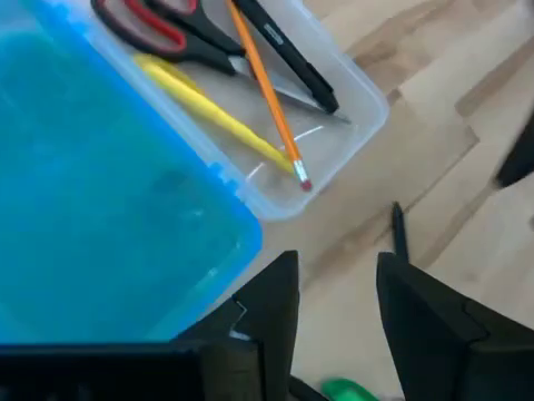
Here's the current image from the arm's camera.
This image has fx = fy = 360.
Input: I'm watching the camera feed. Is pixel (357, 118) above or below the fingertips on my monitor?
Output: above
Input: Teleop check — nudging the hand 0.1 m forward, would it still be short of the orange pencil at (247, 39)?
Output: yes
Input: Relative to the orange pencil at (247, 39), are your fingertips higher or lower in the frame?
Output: lower
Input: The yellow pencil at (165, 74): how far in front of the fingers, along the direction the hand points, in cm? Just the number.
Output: 15.8
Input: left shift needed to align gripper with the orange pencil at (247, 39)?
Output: yes
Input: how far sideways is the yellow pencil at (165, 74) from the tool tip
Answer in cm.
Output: 10.5 left
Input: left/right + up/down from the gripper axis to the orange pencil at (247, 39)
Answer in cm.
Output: 5.6 left; 8.0 up
